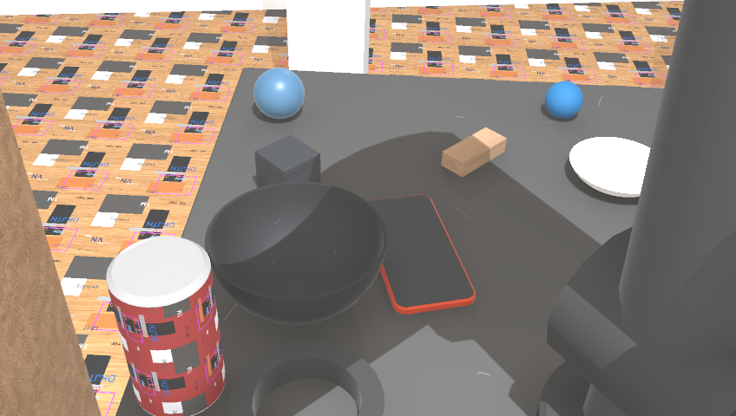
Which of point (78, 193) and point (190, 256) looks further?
point (78, 193)

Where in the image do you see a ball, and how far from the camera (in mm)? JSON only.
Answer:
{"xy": [563, 100], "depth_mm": 851}

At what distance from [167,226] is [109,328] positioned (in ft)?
1.251

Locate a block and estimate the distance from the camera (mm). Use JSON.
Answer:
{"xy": [473, 152], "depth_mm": 786}

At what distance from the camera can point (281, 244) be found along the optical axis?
2.207 feet

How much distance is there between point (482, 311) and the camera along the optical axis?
0.634 meters

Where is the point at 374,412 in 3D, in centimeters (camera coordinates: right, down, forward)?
(0.4, 14.1, 52.3)

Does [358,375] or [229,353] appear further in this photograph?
[229,353]

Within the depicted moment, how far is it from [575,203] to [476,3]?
272.9 centimetres

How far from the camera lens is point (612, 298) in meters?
0.441

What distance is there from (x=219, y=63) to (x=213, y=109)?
1.082 feet

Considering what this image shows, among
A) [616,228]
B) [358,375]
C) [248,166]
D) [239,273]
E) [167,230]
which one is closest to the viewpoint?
[358,375]

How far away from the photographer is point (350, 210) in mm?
660

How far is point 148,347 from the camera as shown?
0.490 meters

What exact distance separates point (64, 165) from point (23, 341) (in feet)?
4.285

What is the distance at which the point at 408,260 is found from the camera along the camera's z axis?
0.669 metres

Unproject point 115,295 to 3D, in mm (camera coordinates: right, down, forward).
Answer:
(-157, 54, 472)

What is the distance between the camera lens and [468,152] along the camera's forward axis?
0.786 m

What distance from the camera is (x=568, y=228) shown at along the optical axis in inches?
28.49
